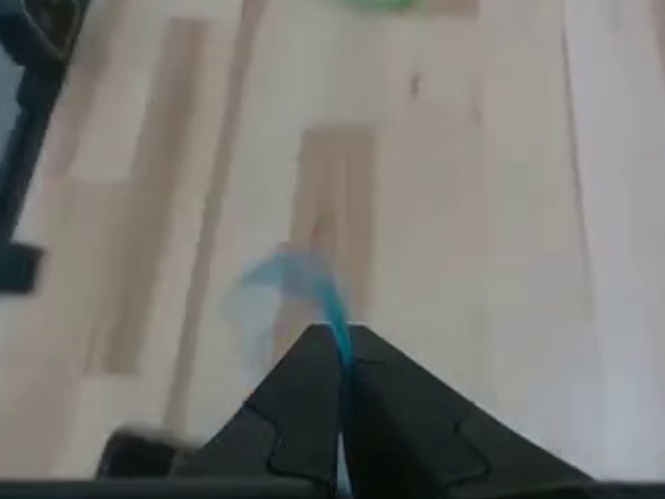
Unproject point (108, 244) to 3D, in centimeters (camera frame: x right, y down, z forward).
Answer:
(-11.0, -0.2, 31.1)

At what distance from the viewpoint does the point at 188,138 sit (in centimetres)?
33.5

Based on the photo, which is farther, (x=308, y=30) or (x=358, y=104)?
(x=308, y=30)

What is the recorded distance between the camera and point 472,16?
0.358m

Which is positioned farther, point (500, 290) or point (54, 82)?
point (54, 82)

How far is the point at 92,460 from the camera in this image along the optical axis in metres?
0.268

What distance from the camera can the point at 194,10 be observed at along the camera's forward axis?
373mm

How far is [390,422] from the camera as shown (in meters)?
0.074

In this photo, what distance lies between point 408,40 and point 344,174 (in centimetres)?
9.0

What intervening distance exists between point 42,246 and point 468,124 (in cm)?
22.1

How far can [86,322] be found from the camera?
29.5 centimetres

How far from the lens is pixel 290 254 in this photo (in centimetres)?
30.4

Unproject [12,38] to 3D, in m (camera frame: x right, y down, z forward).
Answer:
(-0.169, -0.112, 0.327)

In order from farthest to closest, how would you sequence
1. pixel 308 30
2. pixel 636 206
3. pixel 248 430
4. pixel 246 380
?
pixel 308 30 → pixel 636 206 → pixel 246 380 → pixel 248 430

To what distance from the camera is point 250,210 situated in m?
0.315

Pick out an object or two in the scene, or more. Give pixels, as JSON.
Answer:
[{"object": "blue band", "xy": [310, 290]}]

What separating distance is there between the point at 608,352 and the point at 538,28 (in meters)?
0.176

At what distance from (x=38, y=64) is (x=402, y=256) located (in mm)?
226
